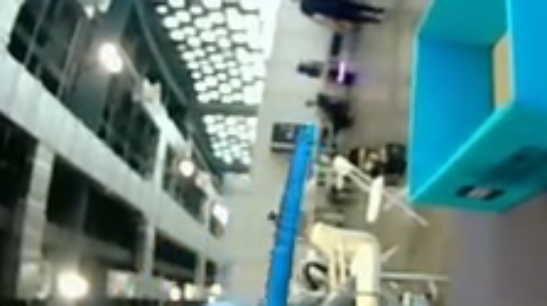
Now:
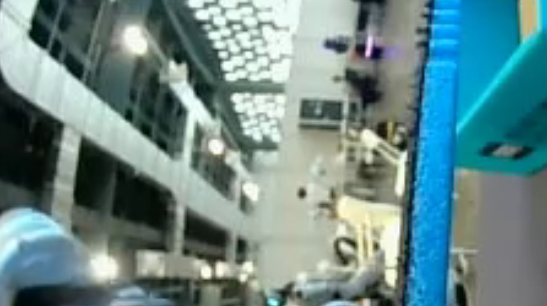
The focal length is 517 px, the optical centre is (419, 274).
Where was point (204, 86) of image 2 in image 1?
[177, 107]
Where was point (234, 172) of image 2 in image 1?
[204, 194]
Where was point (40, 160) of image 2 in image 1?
[14, 176]
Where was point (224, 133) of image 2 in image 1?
[195, 154]
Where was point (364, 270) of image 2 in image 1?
[335, 295]
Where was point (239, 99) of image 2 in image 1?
[211, 120]
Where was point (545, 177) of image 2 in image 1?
[513, 216]
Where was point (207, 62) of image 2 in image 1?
[180, 82]
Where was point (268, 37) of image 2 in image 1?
[242, 60]
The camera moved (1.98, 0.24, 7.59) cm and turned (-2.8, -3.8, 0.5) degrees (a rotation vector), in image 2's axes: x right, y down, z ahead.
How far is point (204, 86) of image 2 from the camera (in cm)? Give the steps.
Match in image 1: (177, 107)
Lens distortion: too large to triangulate
Depth by eye ≈ 713.6 cm
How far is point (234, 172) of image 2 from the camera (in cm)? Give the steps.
Match in image 1: (204, 194)
Lens distortion: too large to triangulate
Depth by eye ≈ 729.4 cm
